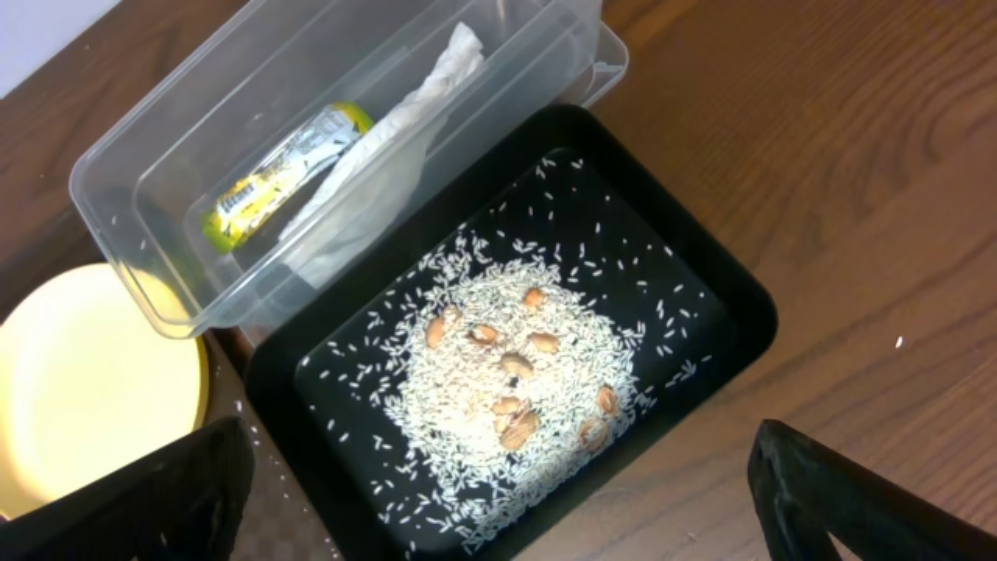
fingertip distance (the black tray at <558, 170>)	11 inches
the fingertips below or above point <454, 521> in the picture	above
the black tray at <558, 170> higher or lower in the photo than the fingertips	higher
